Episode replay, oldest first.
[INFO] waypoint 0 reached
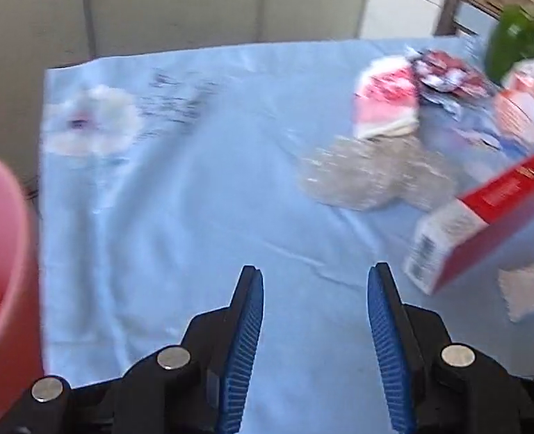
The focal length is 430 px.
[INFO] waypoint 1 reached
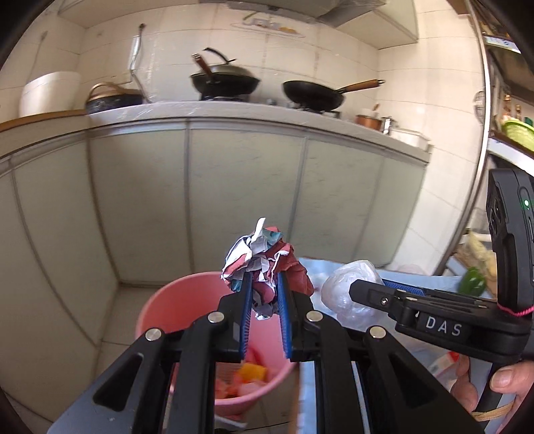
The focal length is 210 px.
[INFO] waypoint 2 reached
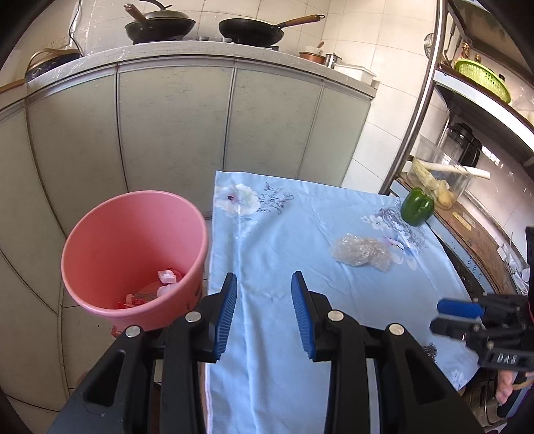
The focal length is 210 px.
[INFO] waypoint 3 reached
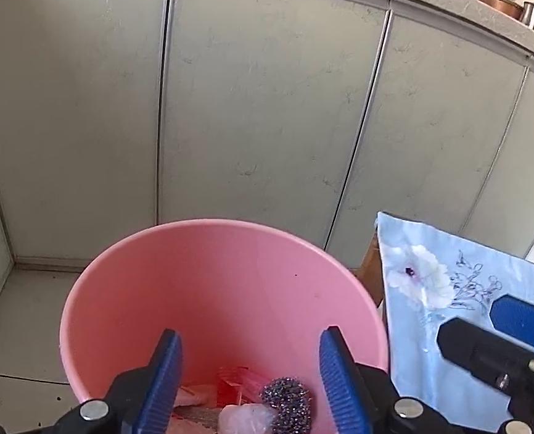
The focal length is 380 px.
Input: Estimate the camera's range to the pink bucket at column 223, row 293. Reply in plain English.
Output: Around 35.9 centimeters.
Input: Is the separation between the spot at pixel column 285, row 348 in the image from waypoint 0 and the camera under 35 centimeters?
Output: yes
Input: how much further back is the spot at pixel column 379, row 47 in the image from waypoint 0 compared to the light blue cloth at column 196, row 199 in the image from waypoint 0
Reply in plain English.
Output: 12.9 centimeters more distance.
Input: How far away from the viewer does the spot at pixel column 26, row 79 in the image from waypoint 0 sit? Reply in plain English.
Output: 65.6 centimeters, roughly.
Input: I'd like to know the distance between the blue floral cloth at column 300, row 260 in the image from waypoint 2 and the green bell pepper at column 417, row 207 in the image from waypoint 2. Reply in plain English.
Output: ~32.5 centimeters
